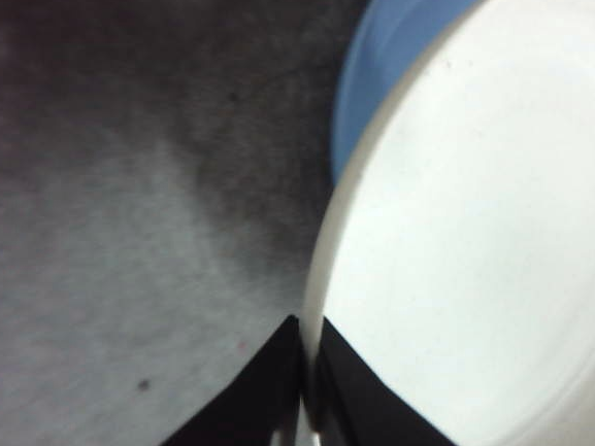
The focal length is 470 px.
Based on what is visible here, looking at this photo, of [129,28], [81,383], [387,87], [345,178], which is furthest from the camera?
[387,87]

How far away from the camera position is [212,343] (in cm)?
20.9

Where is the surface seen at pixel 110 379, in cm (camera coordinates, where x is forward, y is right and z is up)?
(19.0, -7.4, -6.2)

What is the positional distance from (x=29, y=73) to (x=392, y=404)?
147mm

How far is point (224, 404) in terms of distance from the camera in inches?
3.22

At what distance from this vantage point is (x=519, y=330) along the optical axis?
0.200m

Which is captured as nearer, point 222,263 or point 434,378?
point 434,378

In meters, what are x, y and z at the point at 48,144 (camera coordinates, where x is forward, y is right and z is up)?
(0.159, -0.083, 0.026)

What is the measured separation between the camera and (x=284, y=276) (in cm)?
22.0

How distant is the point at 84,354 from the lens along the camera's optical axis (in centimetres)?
18.2

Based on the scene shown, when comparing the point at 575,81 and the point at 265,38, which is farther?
the point at 265,38

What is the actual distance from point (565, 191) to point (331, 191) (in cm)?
9.8

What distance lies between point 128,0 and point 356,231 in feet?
0.362

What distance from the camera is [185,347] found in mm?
203

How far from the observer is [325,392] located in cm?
9.4

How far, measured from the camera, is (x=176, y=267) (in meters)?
0.192

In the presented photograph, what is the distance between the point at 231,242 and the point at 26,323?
0.080m

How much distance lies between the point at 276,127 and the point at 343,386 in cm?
13.5

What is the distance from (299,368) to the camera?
109 millimetres

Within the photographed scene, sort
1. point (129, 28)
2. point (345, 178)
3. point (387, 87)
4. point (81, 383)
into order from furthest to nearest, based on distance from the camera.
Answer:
point (387, 87) > point (81, 383) > point (129, 28) > point (345, 178)

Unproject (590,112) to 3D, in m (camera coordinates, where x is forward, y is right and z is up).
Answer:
(0.179, 0.113, 0.043)

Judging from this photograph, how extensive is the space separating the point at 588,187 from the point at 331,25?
0.129m
